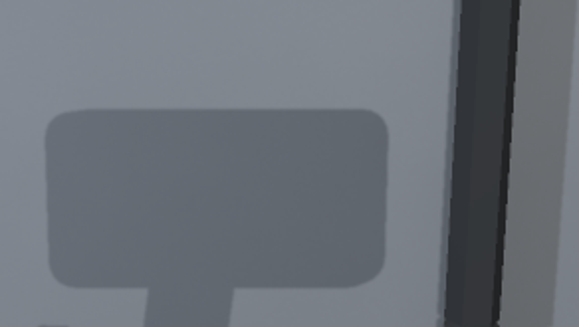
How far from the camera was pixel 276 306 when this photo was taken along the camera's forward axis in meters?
0.143

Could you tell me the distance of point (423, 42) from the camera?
0.443 ft

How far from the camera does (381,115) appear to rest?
137 millimetres

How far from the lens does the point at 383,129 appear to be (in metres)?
0.137

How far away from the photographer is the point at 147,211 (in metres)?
0.141

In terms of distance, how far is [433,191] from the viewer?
0.138m

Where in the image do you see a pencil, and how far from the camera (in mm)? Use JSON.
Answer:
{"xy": [484, 98], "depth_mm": 126}

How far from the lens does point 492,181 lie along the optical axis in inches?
5.04
